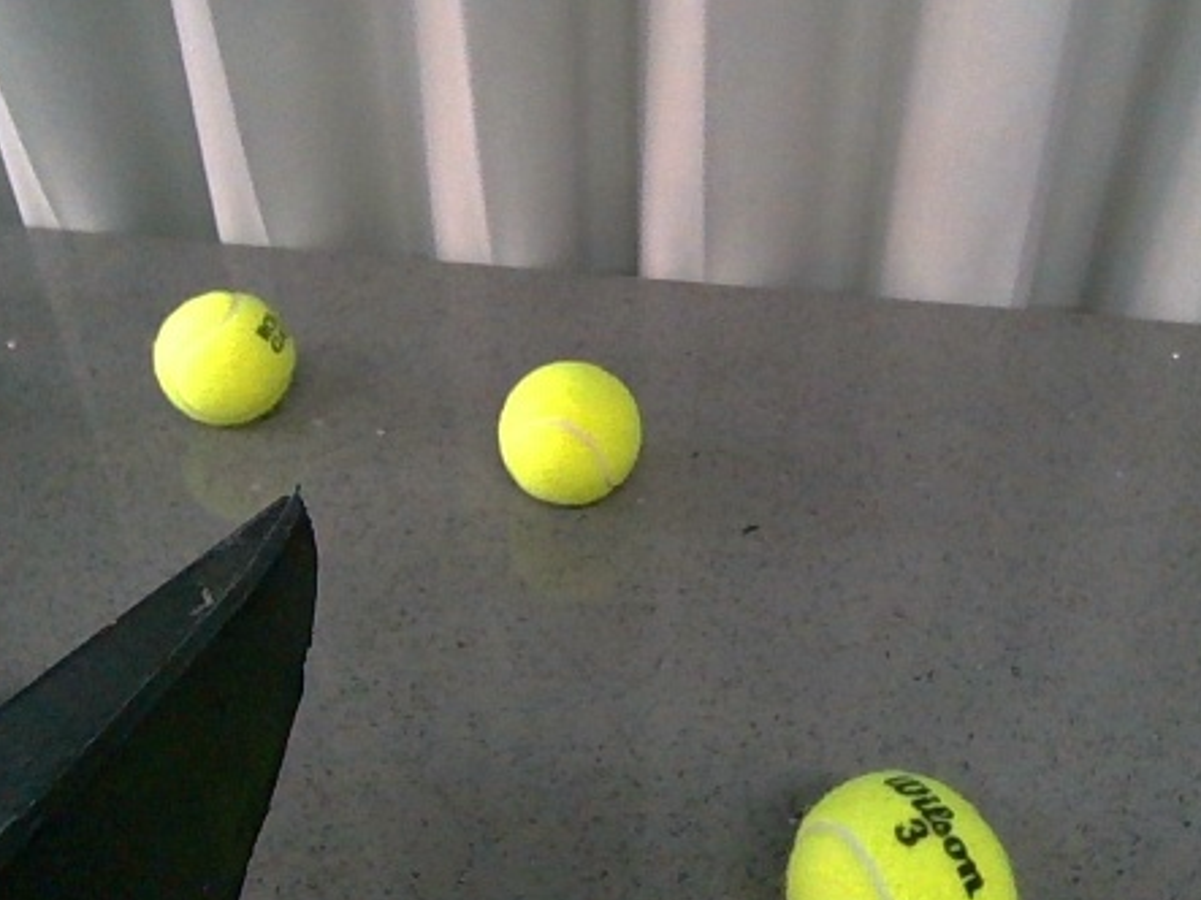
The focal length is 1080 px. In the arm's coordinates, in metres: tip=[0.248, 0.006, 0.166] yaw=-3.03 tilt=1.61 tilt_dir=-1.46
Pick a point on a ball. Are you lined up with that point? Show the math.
Ball: at (904, 855)
Going straight down, the gripper lands: below the picture
Gap right in the picture ≈ 0.056 m
Gap up in the picture ≈ 0.114 m
Picture right, in the arm's axes = (cos(yaw), sin(yaw)) = (cos(-3.03), sin(-3.03)) = (-0.994, -0.111)
Picture up, in the arm's axes = (-sin(yaw), cos(yaw)) = (0.111, -0.994)
Move = gap right × picture right + gap up × picture up = 0.056 × (-0.994, -0.111) + 0.114 × (0.111, -0.994) = (-0.043, -0.120) m
Goal = tip + move = (0.248, 0.006) + (-0.043, -0.120) = (0.205, -0.114) m
Length of the move = √((-0.043)² + (-0.120)²) = 0.127 m
Lined up (within 0.02 m)? 0.127 ≥ 0.02, so no
